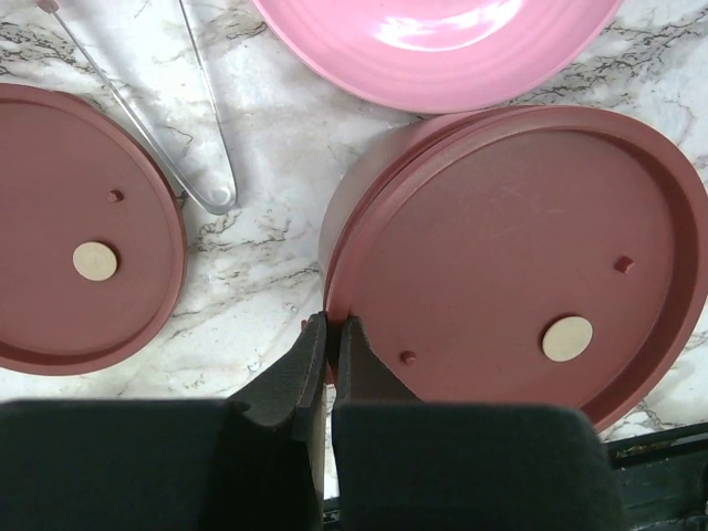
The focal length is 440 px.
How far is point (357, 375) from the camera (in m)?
0.09
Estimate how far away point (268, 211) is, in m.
0.24
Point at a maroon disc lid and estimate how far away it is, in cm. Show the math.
Location: (94, 242)
Opposite edges: (92, 108), (92, 370)
Apparent size = 370 - 108 = 262 px
Real size: about 13.4 cm
Distance from the camera = focal length * real size / apparent size = 440 * 13.4 / 262 = 22.5 cm
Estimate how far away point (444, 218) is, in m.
0.14
